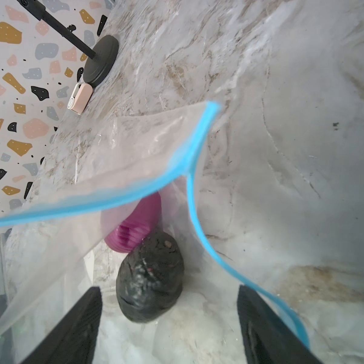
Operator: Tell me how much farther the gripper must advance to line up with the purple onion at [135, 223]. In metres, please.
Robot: 0.105 m
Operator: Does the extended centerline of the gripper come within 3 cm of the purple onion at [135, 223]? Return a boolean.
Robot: false
